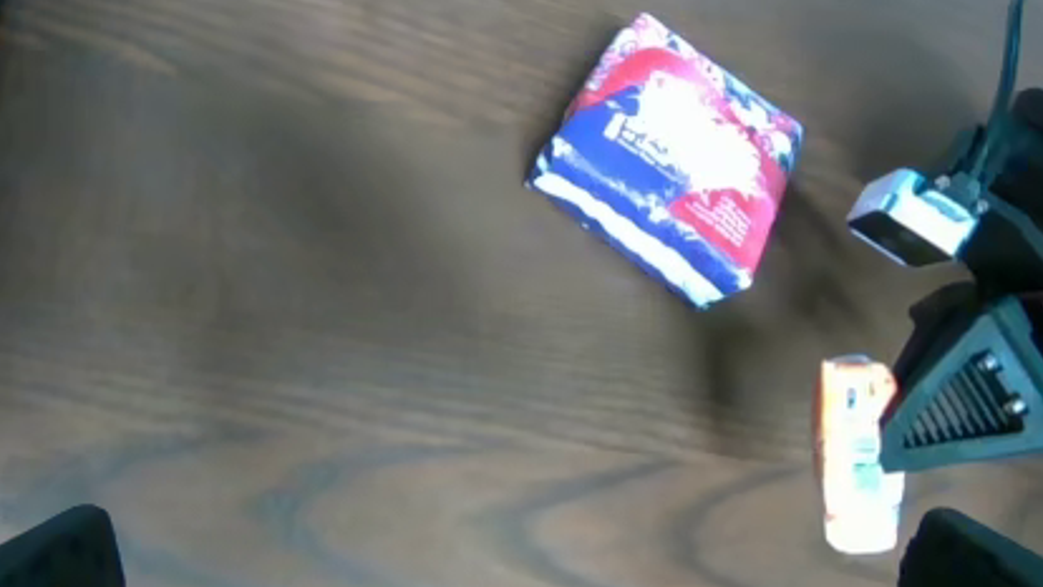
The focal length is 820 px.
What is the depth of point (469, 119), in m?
0.476
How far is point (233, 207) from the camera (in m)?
0.409
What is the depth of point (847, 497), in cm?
35.0
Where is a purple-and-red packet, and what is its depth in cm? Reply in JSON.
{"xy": [668, 152], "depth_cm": 46.4}
